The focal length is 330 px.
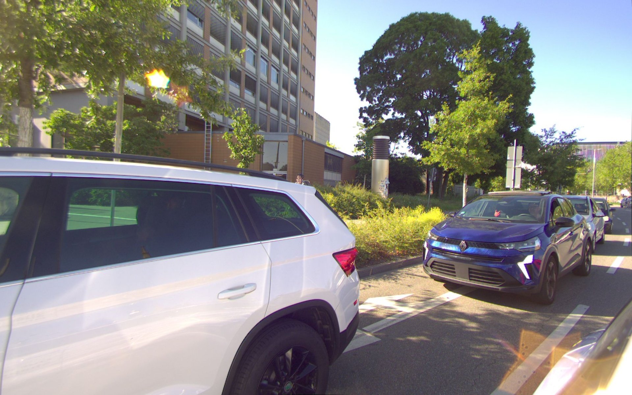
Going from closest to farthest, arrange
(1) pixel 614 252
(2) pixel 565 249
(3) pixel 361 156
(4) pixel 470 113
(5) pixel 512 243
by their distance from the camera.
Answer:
(5) pixel 512 243
(2) pixel 565 249
(1) pixel 614 252
(4) pixel 470 113
(3) pixel 361 156

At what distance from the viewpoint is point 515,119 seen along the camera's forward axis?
95.3 feet

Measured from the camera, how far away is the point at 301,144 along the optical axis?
79.0 feet

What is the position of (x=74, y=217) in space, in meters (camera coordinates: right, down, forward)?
(-0.98, 0.10, 1.35)

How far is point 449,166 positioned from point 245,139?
10347 mm

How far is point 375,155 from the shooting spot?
18275mm

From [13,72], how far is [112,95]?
957 mm

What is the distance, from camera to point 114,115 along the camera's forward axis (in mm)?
21252

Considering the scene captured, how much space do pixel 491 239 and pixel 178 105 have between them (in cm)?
485

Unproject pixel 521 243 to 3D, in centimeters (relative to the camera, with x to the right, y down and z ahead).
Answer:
(286, 65, 445)

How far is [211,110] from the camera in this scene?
14.7 feet

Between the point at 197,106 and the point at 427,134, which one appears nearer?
the point at 197,106

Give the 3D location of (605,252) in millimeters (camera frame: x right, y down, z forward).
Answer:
(7998, 1545, 8910)

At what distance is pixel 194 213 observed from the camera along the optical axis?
6.33 ft

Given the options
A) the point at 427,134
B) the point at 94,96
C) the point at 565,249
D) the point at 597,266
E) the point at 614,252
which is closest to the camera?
the point at 565,249

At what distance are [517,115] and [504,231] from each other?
30.7 metres

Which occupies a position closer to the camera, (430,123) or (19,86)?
(19,86)

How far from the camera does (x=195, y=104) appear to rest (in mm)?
4345

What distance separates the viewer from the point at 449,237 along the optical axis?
498 centimetres

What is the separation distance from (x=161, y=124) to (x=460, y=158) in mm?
17320

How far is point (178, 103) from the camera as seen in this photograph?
15.6 ft

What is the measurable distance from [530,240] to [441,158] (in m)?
6.79

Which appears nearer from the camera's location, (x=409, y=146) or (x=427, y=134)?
(x=427, y=134)
